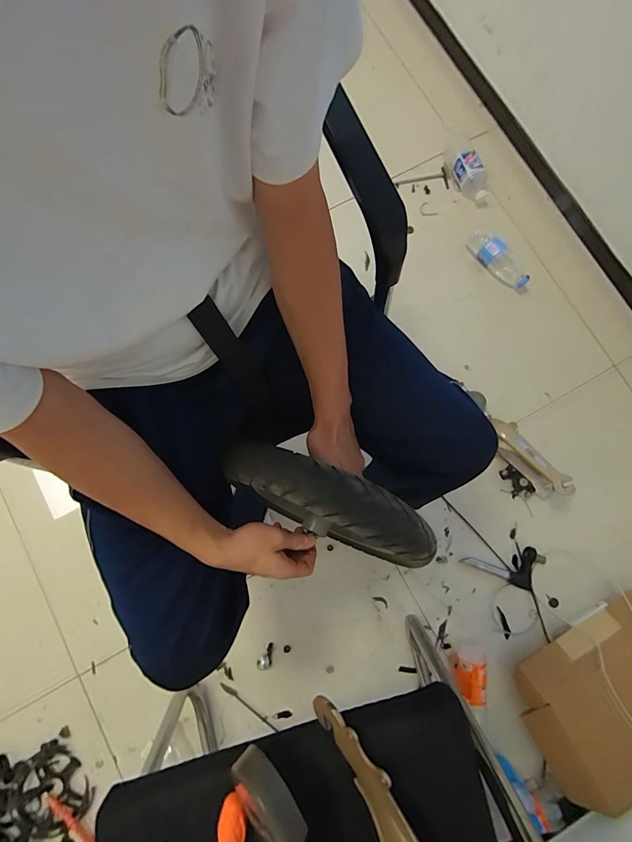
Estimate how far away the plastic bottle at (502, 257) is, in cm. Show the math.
Opposite edges: (473, 234), (526, 287)
True size ≈ 21.2 cm
Size in pixels = √((526 − 473)² + (287 − 234)²) = 75 px
Focal length ≈ 370 px
Distance from the camera = focal length × true size / size in pixels = 370 × 21.2 / 75 = 104.6 cm
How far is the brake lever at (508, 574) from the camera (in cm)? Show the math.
Opposite edges: (460, 559), (531, 590)
True size ≈ 19.5 cm
Size in pixels = √((531 − 460)² + (590 − 559)²) = 77 px
Distance from the camera = focal length × true size / size in pixels = 370 × 19.5 / 77 = 93.7 cm
